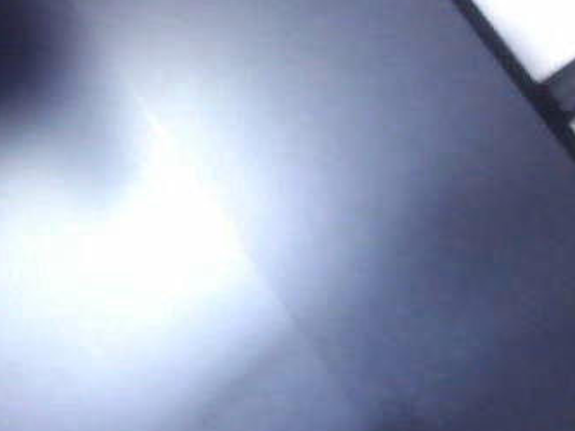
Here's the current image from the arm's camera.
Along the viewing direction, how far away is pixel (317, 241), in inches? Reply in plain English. About 6.3 inches.
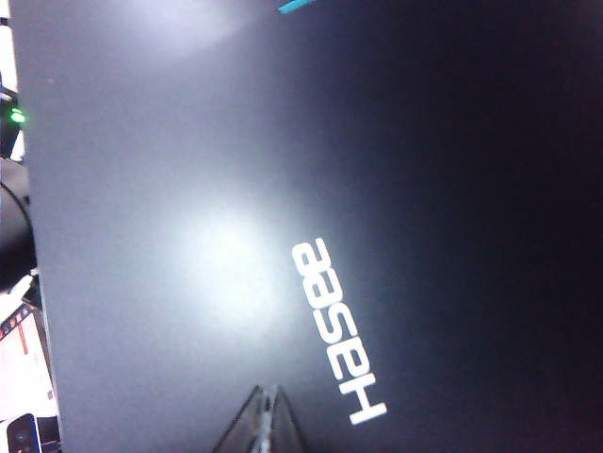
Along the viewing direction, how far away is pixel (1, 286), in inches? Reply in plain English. About 7.0 inches.
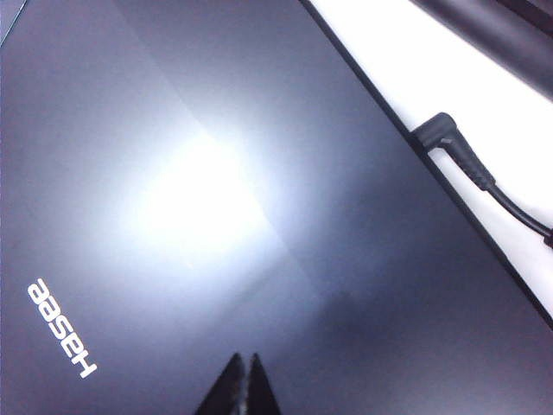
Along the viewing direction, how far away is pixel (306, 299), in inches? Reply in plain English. About 6.2 inches.
